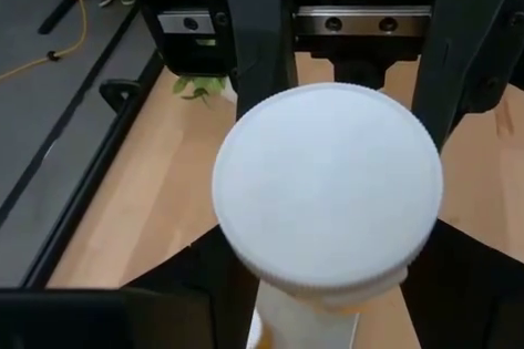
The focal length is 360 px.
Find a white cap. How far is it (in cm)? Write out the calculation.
Position in the image: (328, 181)
Opposite edges: (213, 190), (442, 190)
Apparent size = 442 - 213 = 229 px
Real size ~ 4.6 cm
Distance = focal length * real size / apparent size = 360 * 4.6 / 229 = 7.2 cm
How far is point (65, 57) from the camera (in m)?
2.347
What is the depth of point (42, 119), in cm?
203.4
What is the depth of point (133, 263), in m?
0.441
